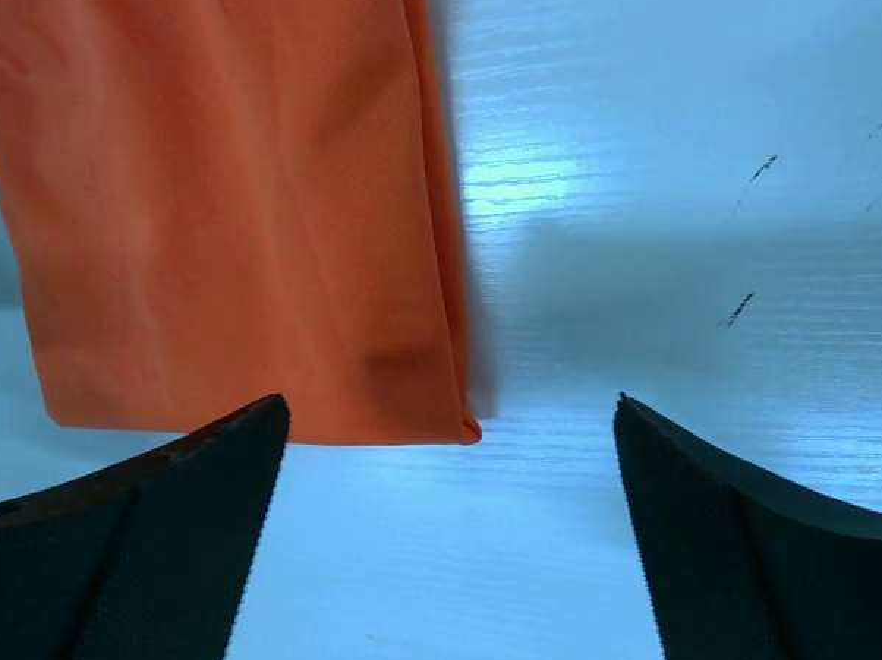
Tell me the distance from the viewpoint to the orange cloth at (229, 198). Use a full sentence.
The distance between the camera and the orange cloth comes out to 18.2 cm.
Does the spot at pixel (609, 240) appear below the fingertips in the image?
No.
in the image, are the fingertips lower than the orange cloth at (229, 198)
Yes.
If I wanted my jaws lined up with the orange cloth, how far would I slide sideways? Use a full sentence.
The arm's lateral step to align the jaws with the orange cloth is 7.2 cm to the left.
